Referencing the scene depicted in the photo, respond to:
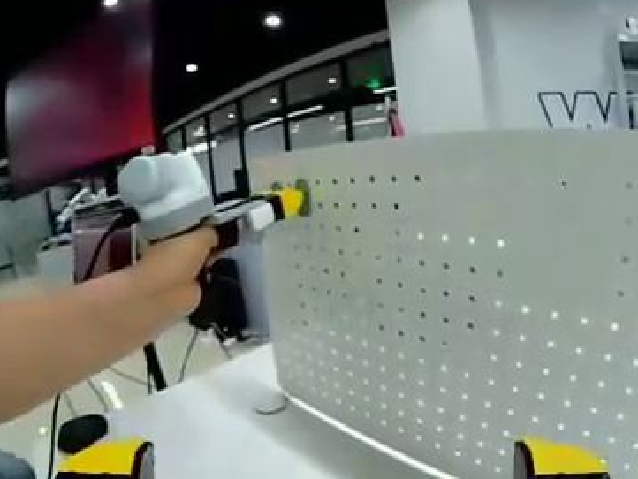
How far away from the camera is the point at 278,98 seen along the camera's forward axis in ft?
15.382

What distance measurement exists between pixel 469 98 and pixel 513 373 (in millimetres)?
2447

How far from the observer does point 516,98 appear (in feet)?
7.462

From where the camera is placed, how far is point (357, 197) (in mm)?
373

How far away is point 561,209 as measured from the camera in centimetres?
22.8

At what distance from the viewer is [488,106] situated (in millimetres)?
2290

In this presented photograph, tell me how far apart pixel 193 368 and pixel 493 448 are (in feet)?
7.435

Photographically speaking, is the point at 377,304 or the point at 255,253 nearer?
the point at 377,304

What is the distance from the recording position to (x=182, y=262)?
304 mm

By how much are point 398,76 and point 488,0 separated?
39.06 inches

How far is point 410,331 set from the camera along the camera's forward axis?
355mm

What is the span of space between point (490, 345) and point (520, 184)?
5.53 inches

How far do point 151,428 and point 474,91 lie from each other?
2.563m

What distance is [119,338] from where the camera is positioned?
26.6 cm

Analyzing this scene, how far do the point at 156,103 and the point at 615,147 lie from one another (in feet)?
2.119

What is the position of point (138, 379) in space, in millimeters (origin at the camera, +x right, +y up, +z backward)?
(-1246, -926, -2211)

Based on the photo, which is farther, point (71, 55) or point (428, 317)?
point (71, 55)

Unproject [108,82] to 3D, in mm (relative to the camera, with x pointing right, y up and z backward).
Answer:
(-408, 314, -598)

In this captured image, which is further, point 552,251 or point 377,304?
point 377,304

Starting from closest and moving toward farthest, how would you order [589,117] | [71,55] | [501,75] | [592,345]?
[592,345]
[71,55]
[589,117]
[501,75]

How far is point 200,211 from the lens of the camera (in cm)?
31.5

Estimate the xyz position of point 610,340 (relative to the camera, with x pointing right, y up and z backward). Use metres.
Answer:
(0.218, -0.070, -0.209)

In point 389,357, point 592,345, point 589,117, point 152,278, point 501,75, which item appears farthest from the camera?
point 501,75
